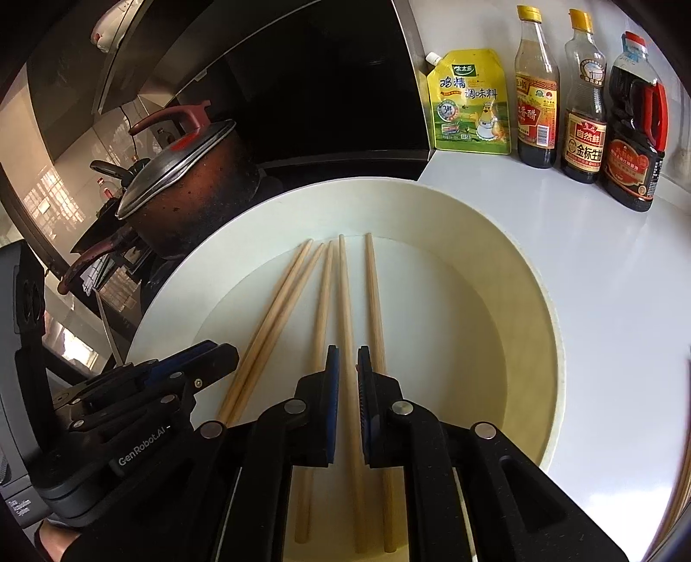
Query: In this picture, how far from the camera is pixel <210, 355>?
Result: 13.5 cm.
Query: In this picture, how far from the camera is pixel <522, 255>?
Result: 11.2 cm.
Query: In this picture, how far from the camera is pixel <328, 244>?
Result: 24.5 cm.
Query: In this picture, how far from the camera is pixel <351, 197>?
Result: 21.4 cm.
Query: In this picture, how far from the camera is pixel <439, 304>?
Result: 17.7 cm.
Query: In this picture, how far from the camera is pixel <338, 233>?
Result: 24.4 cm.
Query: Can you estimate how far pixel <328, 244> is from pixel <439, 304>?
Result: 11.8 cm.
